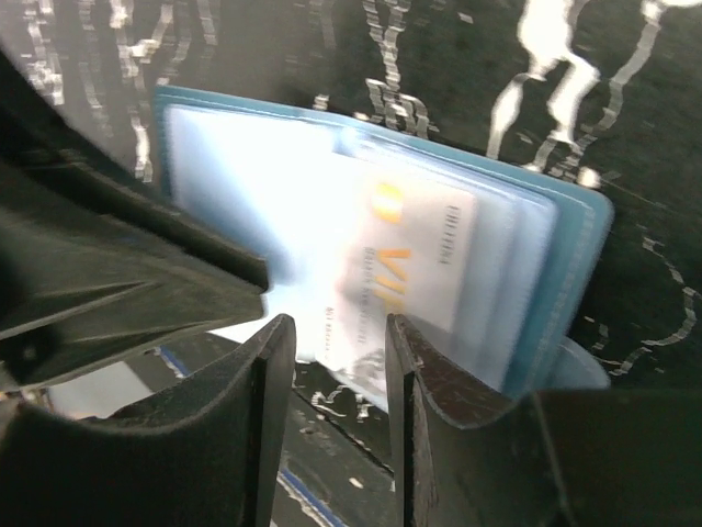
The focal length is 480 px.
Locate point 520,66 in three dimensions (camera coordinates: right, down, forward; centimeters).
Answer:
(4.2, -4.8, 11.6)

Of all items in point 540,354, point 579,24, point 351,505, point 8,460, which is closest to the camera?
point 8,460

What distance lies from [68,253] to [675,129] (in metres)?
0.155

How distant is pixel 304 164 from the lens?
0.153m

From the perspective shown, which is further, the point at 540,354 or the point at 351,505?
the point at 351,505

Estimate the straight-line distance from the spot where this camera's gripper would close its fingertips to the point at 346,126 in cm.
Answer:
6.2

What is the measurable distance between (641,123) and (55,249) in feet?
0.500

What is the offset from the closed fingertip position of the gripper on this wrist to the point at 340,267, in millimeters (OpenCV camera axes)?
(1, -18, 15)

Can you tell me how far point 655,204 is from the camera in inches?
4.15

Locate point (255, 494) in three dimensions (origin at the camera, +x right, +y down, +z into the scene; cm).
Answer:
(-2.0, 4.8, 9.7)

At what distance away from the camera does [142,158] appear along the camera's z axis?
26.2 centimetres

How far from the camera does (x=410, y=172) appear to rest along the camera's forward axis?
0.132 meters

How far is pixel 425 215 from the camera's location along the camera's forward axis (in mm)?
134

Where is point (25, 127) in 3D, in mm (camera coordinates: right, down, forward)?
(-90, -38, 133)

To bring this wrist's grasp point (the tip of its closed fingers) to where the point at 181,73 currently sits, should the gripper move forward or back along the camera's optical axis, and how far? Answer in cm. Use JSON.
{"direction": "forward", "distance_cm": 6.2}

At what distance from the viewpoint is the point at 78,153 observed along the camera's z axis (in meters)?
0.144

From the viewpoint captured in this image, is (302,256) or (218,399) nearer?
(218,399)

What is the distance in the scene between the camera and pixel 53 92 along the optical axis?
316 millimetres

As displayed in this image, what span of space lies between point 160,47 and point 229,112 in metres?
0.089

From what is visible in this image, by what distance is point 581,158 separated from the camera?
113mm

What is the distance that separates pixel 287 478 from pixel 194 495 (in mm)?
229

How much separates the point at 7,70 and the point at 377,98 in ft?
0.349

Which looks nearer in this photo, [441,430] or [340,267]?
[441,430]

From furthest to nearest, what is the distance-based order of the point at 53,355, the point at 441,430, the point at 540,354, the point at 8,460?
the point at 53,355
the point at 540,354
the point at 441,430
the point at 8,460

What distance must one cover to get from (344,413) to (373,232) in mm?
100

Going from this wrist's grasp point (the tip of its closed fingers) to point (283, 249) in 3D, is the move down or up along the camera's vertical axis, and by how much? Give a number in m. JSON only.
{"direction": "up", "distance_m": 0.024}

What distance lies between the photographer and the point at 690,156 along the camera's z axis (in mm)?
98
